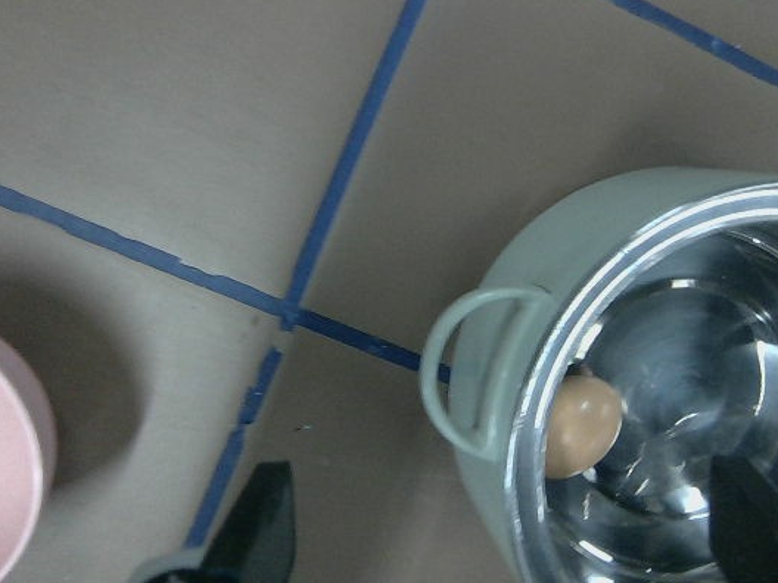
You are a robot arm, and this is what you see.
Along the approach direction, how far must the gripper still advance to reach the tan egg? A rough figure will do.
161 millimetres or so.
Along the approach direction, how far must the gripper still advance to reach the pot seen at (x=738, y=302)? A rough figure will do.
211 millimetres or so.
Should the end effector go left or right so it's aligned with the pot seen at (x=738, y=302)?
It's right for the pot seen at (x=738, y=302).
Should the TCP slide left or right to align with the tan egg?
Confirmed: right.
